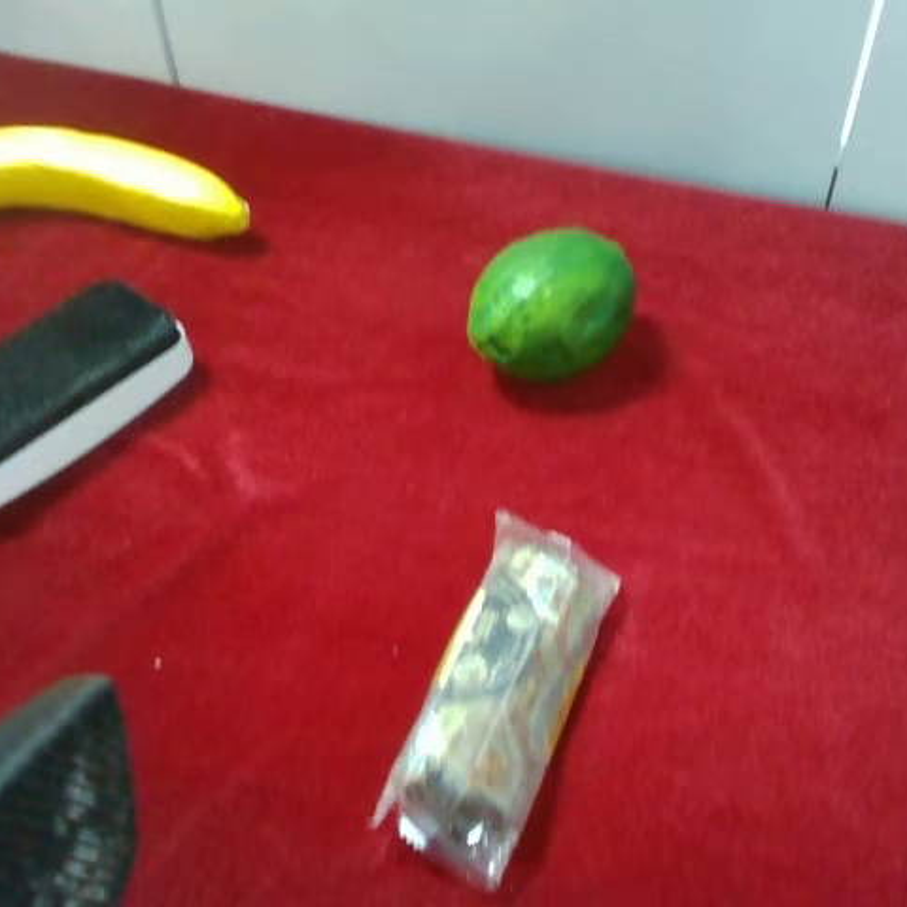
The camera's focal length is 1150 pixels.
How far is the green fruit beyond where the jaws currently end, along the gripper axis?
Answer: Something like 39.9 cm.
